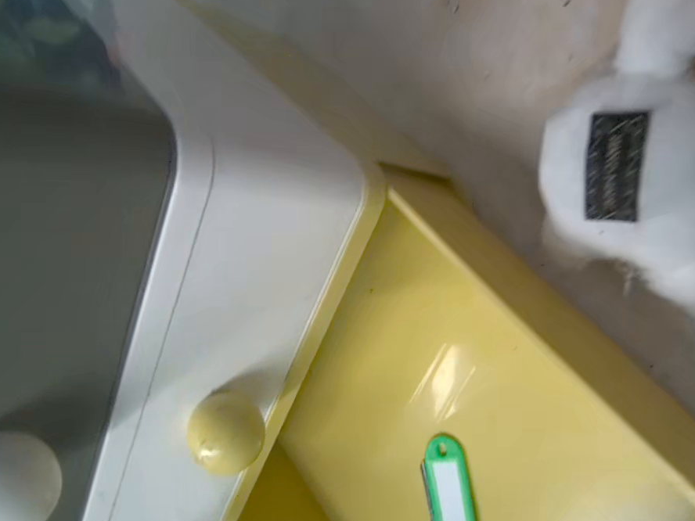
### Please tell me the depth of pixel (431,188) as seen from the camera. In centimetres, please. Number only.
23.2

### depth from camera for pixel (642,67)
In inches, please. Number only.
6.4

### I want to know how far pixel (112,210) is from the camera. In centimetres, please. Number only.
13.8

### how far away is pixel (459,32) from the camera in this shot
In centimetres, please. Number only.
25.4

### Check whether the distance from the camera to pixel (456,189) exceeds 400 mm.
No.

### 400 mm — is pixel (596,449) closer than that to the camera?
Yes.

